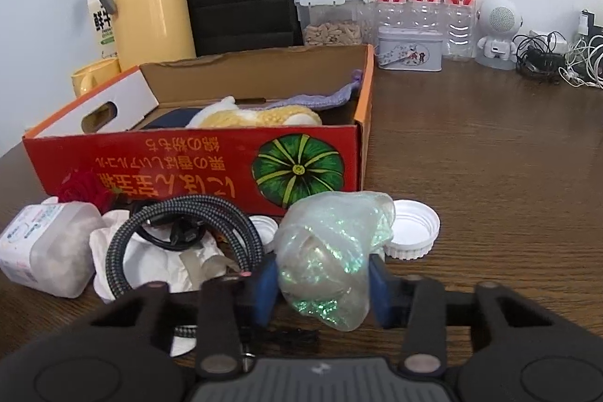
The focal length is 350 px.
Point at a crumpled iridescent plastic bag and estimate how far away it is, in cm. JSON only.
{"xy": [333, 244], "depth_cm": 12.9}
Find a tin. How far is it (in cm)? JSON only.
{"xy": [408, 49], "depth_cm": 50.5}
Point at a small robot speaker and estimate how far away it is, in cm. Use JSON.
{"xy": [499, 30], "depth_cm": 51.4}
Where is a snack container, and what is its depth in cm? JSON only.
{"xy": [333, 18], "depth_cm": 50.4}
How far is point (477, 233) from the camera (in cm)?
21.0
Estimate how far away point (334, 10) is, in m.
0.493
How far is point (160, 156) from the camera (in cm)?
22.2
